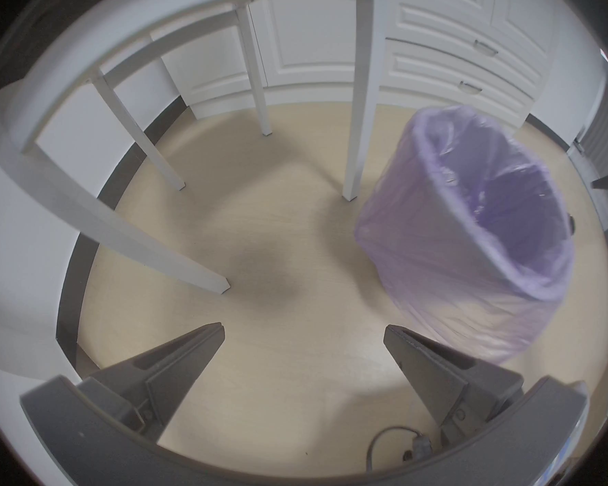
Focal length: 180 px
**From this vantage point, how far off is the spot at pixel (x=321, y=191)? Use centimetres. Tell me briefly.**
Around 40.4 centimetres.

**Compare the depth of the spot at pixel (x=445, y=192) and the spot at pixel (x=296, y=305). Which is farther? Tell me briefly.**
the spot at pixel (x=296, y=305)

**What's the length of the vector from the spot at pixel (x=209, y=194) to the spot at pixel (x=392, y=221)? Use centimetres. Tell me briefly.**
Somewhere around 45.4 centimetres.

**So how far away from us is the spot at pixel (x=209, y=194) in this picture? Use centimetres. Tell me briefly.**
Depth: 43.8 centimetres.

